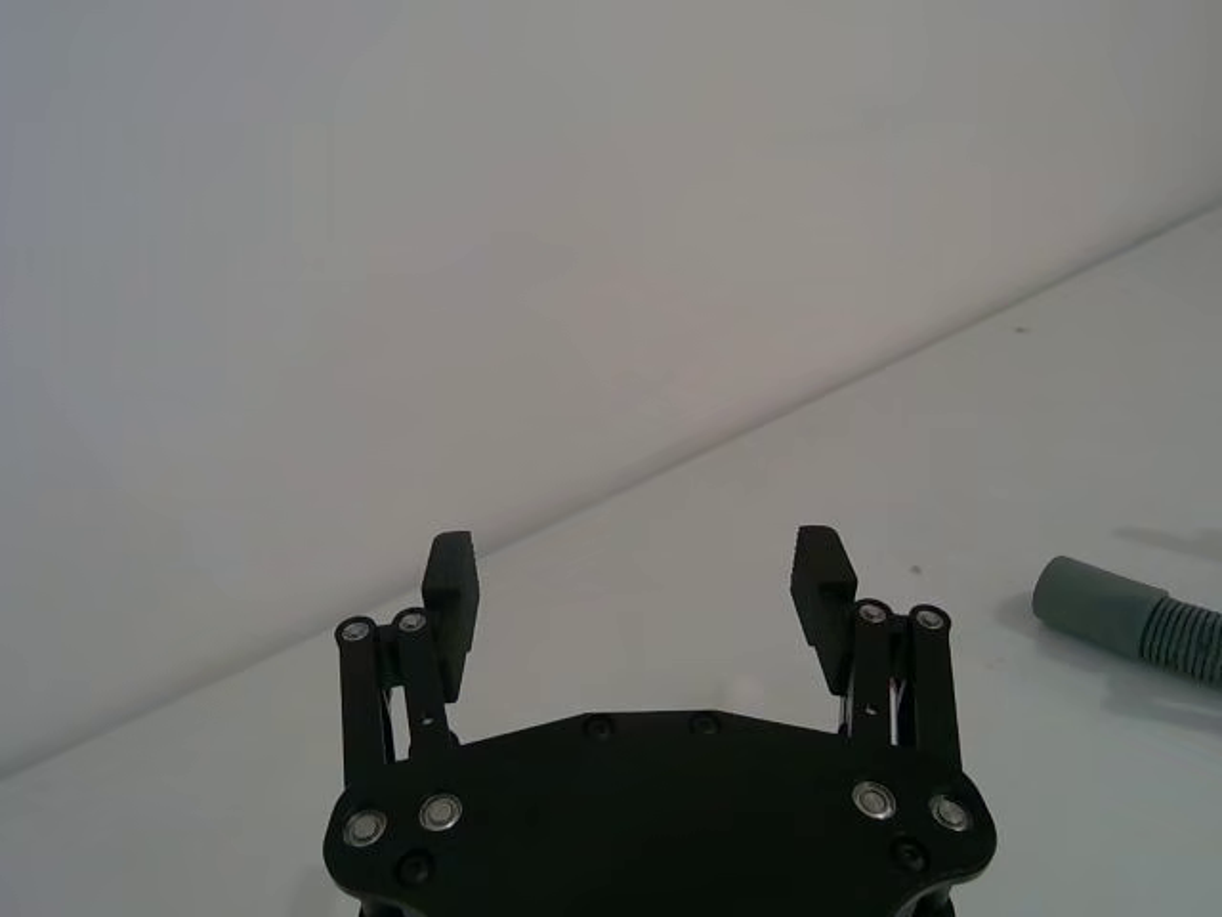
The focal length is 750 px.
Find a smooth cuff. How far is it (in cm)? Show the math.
Location: (1095, 600)
Edges: (1085, 636), (1107, 571)
Apparent size = √((1107 − 1085)² + (636 − 571)²) = 69 px
Physical size ≈ 2.6 cm
Depth = focal length × physical size ÷ apparent size = 750 × 2.6 ÷ 69 = 28.3 cm
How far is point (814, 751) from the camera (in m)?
0.104
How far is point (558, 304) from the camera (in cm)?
39.5
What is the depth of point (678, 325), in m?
0.443
